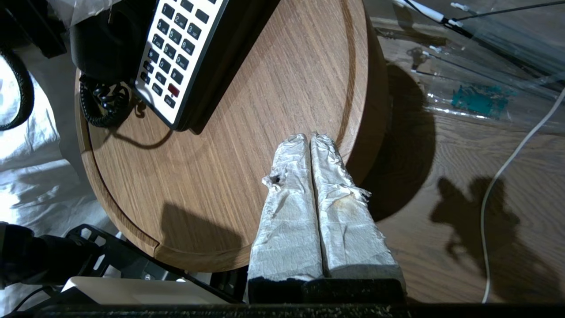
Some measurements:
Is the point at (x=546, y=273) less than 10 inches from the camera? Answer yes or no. no
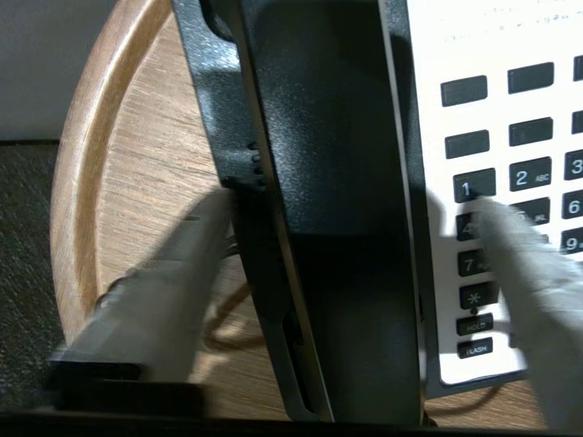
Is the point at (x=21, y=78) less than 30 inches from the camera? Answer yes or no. yes
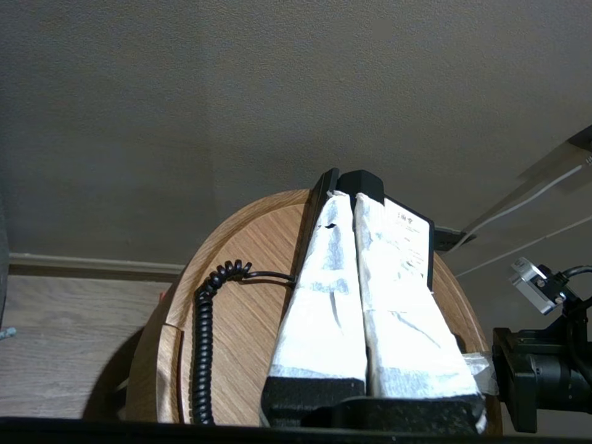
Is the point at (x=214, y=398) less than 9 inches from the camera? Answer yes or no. no
